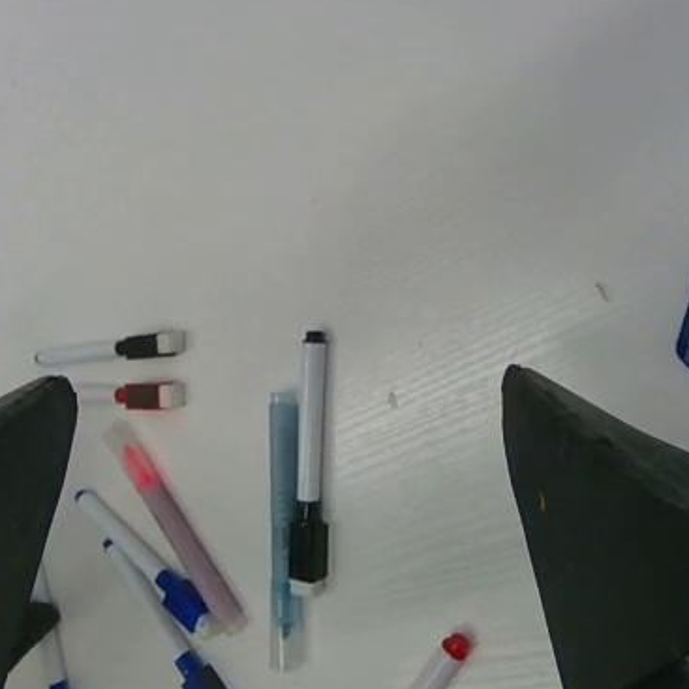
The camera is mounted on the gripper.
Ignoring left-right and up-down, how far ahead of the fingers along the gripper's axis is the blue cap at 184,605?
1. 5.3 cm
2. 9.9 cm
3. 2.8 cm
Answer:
3. 2.8 cm
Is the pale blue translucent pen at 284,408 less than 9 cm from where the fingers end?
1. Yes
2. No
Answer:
2. No
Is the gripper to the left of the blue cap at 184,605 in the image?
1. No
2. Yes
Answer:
1. No
